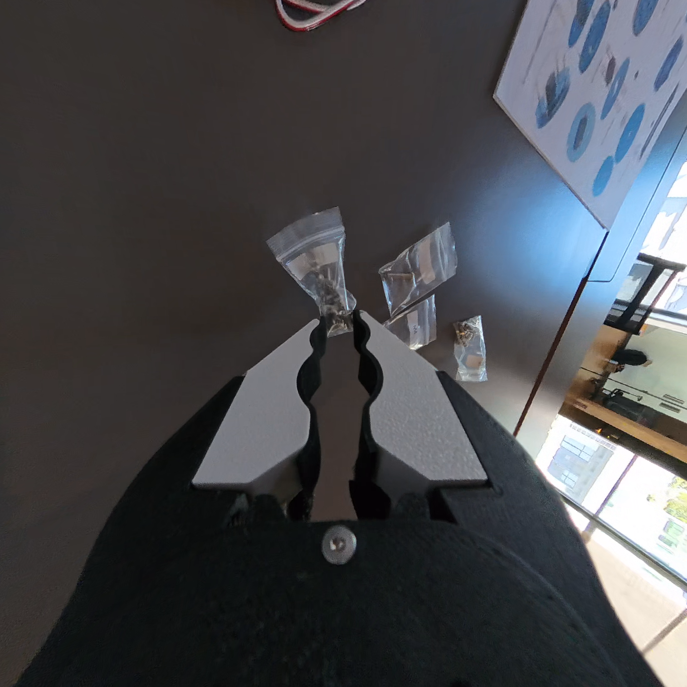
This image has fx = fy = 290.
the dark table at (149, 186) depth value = 10.8 cm
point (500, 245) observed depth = 24.2 cm
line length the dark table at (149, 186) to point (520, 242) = 27.6 cm
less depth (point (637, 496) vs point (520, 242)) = point (520, 242)
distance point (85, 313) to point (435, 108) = 19.8 cm
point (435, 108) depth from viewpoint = 15.9 cm
